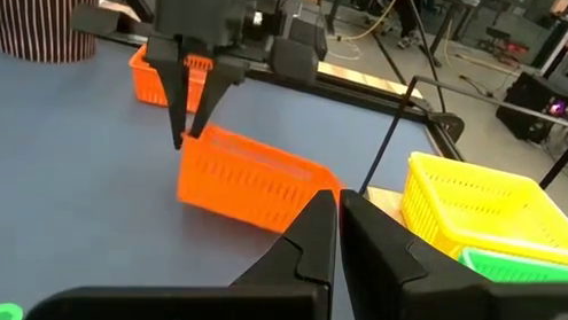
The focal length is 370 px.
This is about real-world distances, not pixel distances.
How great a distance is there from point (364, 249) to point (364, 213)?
0.037ft

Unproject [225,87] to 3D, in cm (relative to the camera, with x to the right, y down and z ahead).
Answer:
(-4.5, -5.7, 29.6)

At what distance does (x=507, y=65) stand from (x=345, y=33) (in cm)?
204.6

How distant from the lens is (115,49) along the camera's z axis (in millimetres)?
608

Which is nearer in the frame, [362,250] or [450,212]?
[362,250]

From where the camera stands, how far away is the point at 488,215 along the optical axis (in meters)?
0.405

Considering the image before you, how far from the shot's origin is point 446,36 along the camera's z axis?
4.340 meters

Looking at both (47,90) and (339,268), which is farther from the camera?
(47,90)

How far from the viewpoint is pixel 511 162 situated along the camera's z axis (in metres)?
2.717

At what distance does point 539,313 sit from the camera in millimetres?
34

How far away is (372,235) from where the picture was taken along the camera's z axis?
0.076m

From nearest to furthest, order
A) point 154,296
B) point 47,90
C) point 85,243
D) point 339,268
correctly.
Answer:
point 154,296, point 85,243, point 339,268, point 47,90

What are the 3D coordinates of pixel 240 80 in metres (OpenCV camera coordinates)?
(-0.033, -0.062, 0.292)

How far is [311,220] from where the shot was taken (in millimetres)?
83

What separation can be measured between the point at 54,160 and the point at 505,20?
4913mm

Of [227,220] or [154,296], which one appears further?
[227,220]

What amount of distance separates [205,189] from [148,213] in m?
0.074

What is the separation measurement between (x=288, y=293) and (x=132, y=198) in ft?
1.195

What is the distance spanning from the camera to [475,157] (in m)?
2.604

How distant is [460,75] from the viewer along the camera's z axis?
4170 millimetres

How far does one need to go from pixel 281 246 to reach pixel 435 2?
492.9 centimetres

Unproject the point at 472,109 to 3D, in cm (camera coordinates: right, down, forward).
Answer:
(179.5, -48.2, 342.0)

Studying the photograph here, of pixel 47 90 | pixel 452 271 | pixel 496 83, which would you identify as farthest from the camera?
pixel 496 83
